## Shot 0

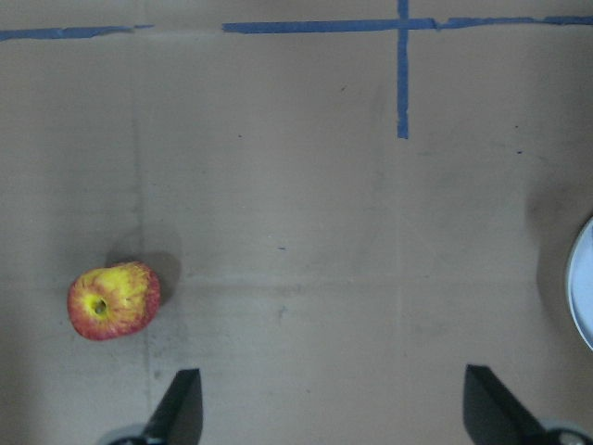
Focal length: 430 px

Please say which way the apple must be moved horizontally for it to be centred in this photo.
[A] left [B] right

[B]

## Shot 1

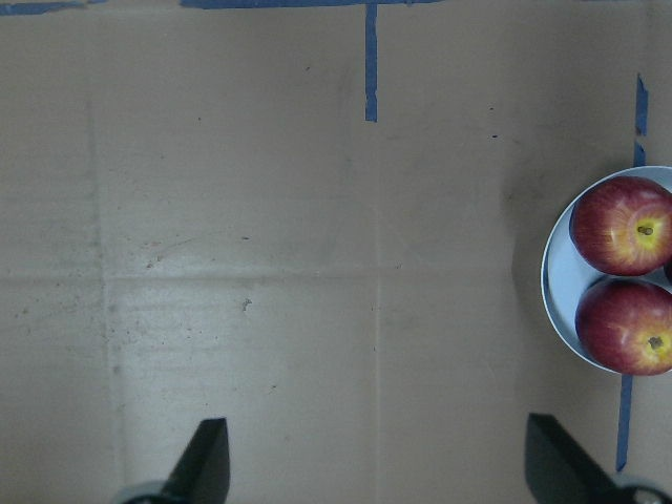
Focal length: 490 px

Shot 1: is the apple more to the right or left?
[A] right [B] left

[A]

